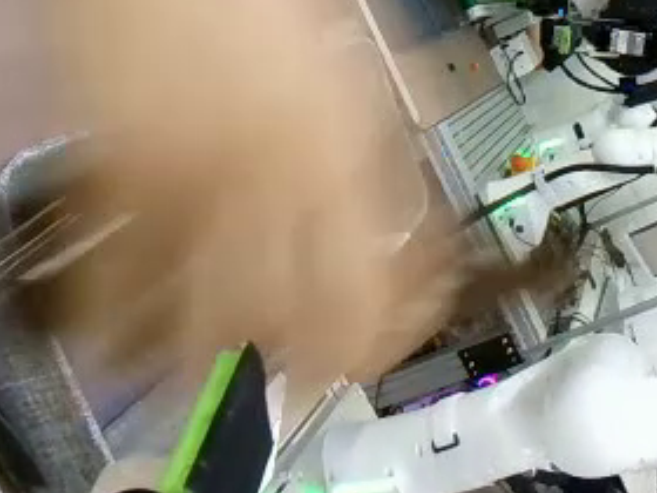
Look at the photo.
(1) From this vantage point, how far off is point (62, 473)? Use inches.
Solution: ~17.4 inches
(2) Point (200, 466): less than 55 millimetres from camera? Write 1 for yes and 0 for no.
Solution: 0
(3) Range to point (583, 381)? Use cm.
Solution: ~79.6 centimetres
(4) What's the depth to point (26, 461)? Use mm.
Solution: ~454 millimetres
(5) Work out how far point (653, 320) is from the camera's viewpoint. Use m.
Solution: ~1.554 metres
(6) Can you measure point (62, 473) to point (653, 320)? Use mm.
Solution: ~1351 millimetres
